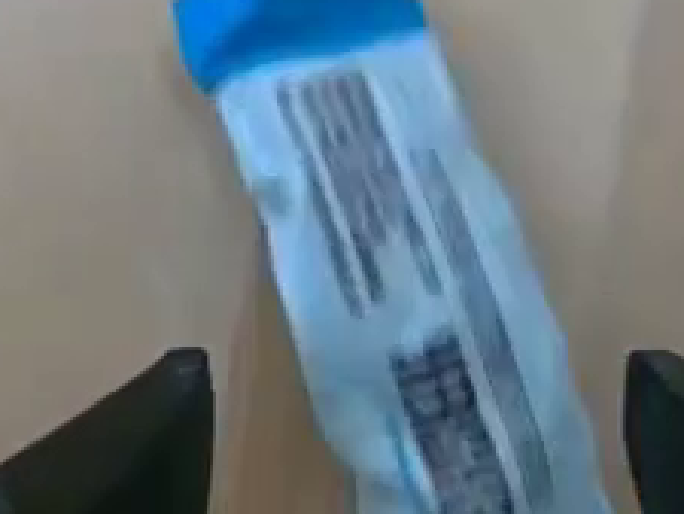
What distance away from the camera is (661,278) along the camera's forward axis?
5.39 inches

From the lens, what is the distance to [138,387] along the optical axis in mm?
95

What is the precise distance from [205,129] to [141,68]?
0.011 metres

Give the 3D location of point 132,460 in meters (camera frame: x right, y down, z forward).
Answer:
(-0.017, 0.016, 0.078)

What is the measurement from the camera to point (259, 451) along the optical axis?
0.409ft

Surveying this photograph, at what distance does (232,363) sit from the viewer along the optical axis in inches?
4.89

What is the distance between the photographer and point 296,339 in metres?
0.115

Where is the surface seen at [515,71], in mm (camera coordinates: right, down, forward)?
(23, -25, 133)

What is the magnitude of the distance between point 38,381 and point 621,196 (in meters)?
0.080

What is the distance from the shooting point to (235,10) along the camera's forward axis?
111 mm

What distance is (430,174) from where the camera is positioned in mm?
116

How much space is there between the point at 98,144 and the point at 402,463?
0.053 metres

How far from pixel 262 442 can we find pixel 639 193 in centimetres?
6.1

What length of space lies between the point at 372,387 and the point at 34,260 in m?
0.044

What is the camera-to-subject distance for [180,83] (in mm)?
123

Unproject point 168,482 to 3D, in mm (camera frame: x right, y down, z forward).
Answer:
(-15, 20, 87)

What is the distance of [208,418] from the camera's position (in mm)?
100
